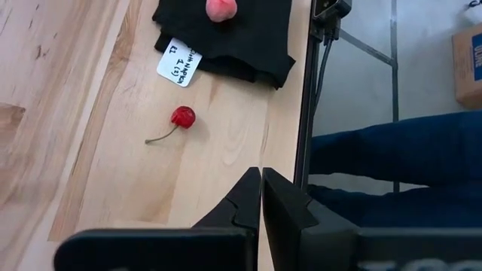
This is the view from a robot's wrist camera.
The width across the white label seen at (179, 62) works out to 3.7 centimetres.
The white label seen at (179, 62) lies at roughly 26.1 centimetres from the camera.
